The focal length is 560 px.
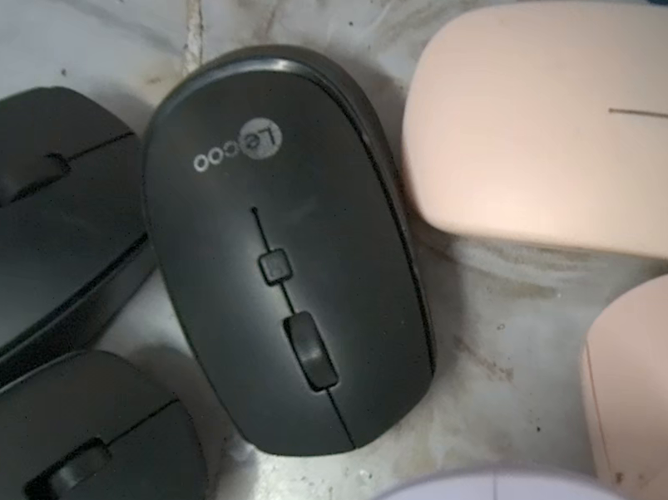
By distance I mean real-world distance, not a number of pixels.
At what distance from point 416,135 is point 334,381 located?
0.196 ft

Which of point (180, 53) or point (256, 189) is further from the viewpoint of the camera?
point (180, 53)

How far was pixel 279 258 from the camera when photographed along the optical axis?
0.13m

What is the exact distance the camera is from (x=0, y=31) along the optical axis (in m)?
0.21

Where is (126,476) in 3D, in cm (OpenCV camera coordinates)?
(-4.6, 5.0, 14.4)

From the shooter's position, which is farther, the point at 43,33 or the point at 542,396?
the point at 43,33

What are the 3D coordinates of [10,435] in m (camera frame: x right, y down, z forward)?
(-0.071, 0.041, 0.151)

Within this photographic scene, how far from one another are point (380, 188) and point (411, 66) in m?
0.05

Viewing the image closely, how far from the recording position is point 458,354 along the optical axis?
0.472 feet

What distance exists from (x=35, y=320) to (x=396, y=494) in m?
0.11

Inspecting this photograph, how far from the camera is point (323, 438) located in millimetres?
135

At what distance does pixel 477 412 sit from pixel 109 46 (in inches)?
5.68

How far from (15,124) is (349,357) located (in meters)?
0.10

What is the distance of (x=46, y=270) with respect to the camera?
159 mm

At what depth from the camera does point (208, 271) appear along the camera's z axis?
14.0 cm

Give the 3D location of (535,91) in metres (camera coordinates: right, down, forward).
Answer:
(0.047, -0.035, 0.128)

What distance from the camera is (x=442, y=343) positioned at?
0.15 metres

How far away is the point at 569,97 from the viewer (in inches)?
4.89

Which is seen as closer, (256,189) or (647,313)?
(647,313)

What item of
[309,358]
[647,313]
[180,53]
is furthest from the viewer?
[180,53]

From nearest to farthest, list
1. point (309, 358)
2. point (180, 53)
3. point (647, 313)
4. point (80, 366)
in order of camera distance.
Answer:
1. point (647, 313)
2. point (309, 358)
3. point (80, 366)
4. point (180, 53)

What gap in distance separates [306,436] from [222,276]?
0.128 ft

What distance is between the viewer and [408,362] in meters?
0.13
